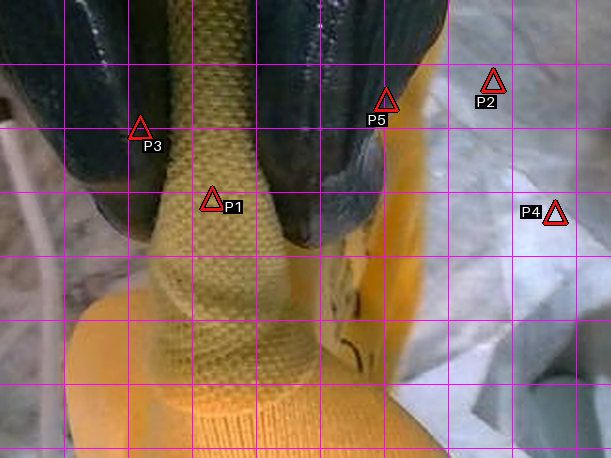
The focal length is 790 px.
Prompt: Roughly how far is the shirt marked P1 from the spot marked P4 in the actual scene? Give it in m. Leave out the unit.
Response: 0.915

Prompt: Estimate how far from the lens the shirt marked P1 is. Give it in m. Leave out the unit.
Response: 0.074

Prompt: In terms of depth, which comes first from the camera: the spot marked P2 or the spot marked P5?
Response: spot marked P5

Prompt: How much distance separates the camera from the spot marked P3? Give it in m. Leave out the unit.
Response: 0.065

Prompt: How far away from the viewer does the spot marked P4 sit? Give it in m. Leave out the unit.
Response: 0.936

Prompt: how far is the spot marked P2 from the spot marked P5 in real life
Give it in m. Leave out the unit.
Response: 0.838

